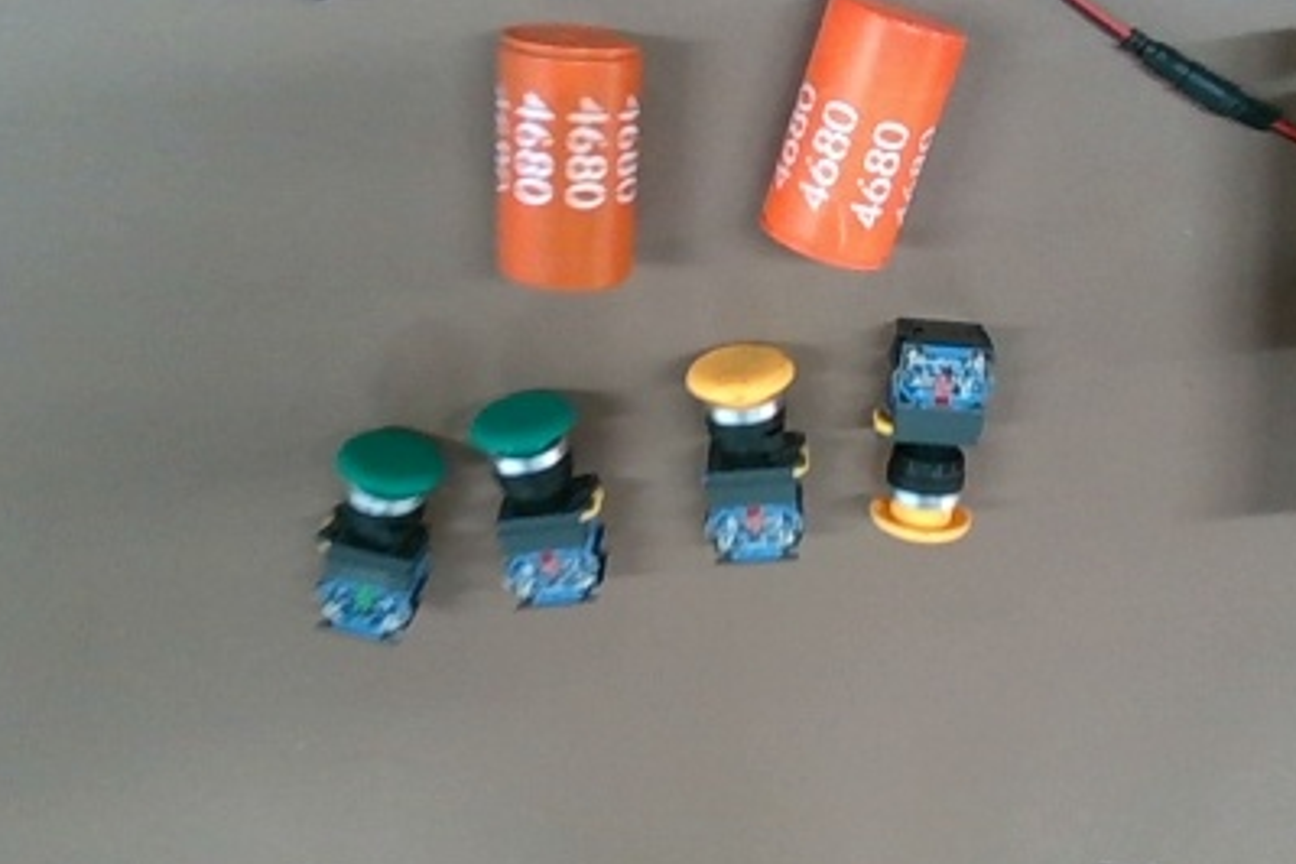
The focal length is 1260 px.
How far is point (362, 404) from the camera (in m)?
0.477
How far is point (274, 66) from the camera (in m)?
0.423
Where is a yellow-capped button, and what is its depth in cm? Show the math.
Location: (738, 378)
Opposite edges: (686, 376), (794, 376)
Span in the image = 794 - 686 = 108 px
Physical span: about 3.8 cm
Depth = focal length * physical span / span in the image = 1260 * 3.8 / 108 = 44.3 cm
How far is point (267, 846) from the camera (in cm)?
56.4
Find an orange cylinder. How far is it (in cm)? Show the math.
Location: (563, 73)
Opposite edges: (495, 155), (638, 159)
Span in the image = sqrt((638 - 495)^2 + (159 - 155)^2) = 143 px
Physical span: about 4.5 cm
Depth = focal length * physical span / span in the image = 1260 * 4.5 / 143 = 39.7 cm
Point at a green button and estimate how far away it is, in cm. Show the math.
Location: (391, 462)
Opposite edges: (336, 462), (443, 462)
Span in the image = 443 - 336 = 107 px
Physical span: about 3.8 cm
Depth = focal length * physical span / span in the image = 1260 * 3.8 / 107 = 44.7 cm
